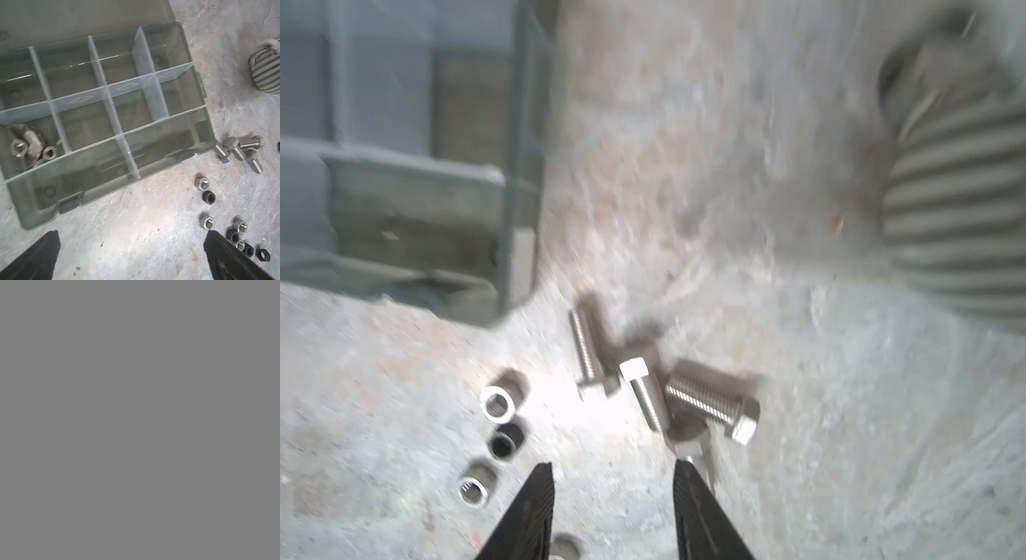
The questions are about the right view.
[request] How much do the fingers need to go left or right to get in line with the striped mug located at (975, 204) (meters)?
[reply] Right by 0.116 meters
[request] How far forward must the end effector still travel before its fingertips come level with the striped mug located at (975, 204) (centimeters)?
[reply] Approx. 3.9 centimeters
